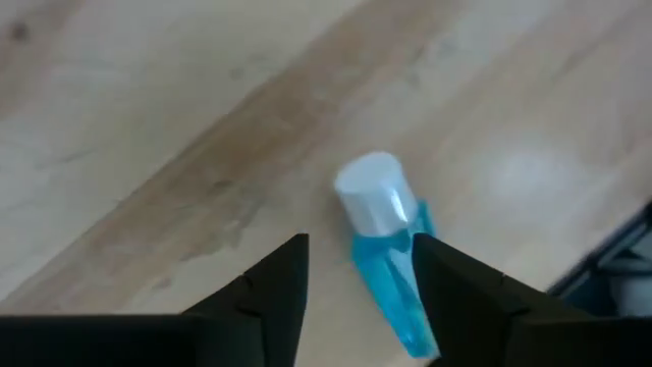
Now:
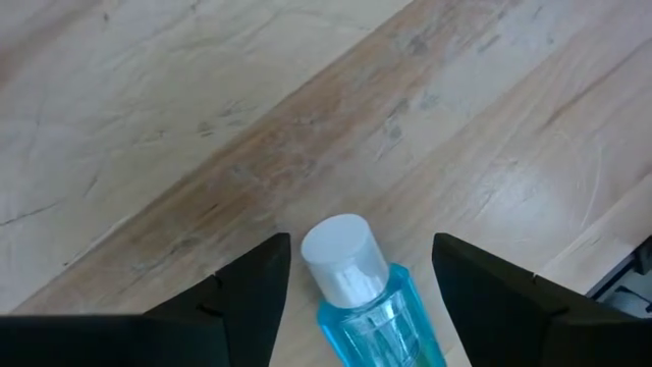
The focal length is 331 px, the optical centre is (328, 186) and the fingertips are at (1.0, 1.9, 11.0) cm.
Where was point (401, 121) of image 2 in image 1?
[420, 67]
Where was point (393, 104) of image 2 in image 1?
[410, 52]
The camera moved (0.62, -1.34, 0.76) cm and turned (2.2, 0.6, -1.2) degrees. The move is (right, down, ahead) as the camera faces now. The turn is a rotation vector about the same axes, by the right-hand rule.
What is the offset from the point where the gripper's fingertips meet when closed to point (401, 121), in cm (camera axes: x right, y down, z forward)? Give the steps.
Match in image 1: (420, 67)
Lens distortion: small
With the camera's turn undone = (420, 67) rotated by (-2.2, -0.6, 1.2) degrees = (417, 83)
Shift in y = 83 - 121 = -38 px
Pixels from centre = 83 - 186 = -103 px
Depth = (focal length * move down - pixels from centre * move ahead) / shift = (331 * (-1.34) - (-103) * 0.76) / (-38) = (-443.54 - (-78.28)) / (-38) = -365.26 / (-38) = 9.6 cm
Right of the camera = (x - centre x) * depth / focal length = (401 - 328) * 9.6 / 331 = 2.1 cm
Down from the camera = (y - centre y) * depth / focal length = (121 - 186) * 9.6 / 331 = -1.9 cm
From the fingertips = (right, down, depth) - fingertips = (2.1, -1.9, 9.6) - (1.0, 1.9, 11.0) = (1.1, -3.8, -1.4) cm
Between the fingers? no
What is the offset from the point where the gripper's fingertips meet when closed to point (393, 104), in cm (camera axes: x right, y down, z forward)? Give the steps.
Match in image 1: (410, 52)
Lens distortion: small
With the camera's turn undone = (410, 52) rotated by (-2.2, -0.6, 1.2) degrees = (408, 69)
Shift in y = 69 - 104 = -35 px
Pixels from centre = 69 - 186 = -117 px
Depth = (focal length * move down - pixels from centre * move ahead) / shift = (331 * (-1.34) - (-117) * 0.76) / (-35) = (-443.54 - (-88.92)) / (-35) = -354.62 / (-35) = 10.1 cm
Right of the camera = (x - centre x) * depth / focal length = (393 - 328) * 10.1 / 331 = 2.0 cm
Down from the camera = (y - centre y) * depth / focal length = (104 - 186) * 10.1 / 331 = -2.5 cm
From the fingertips = (right, down, depth) - fingertips = (2.0, -2.5, 10.1) - (1.0, 1.9, 11.0) = (1.0, -4.4, -0.9) cm
Between the fingers? no
